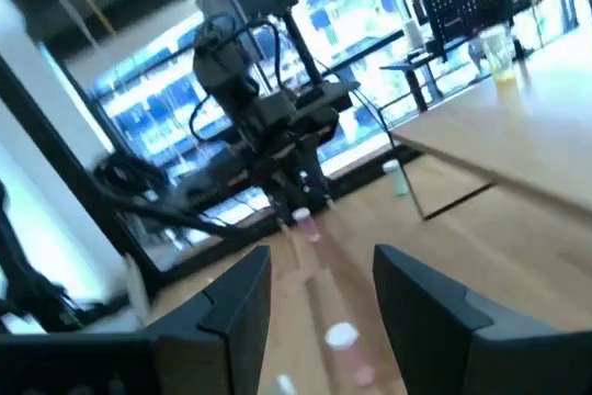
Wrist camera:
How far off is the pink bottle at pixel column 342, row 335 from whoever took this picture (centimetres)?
31.9cm, roughly.
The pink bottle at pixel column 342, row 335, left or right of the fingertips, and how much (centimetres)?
My estimate is 3.2cm to the right.
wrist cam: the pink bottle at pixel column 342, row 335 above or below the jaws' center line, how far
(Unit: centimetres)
17.2cm down in the wrist view.
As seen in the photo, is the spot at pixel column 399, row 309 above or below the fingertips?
In the photo, the spot at pixel column 399, row 309 is below the fingertips.
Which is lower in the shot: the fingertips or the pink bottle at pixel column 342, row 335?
The pink bottle at pixel column 342, row 335 is lower in the shot.
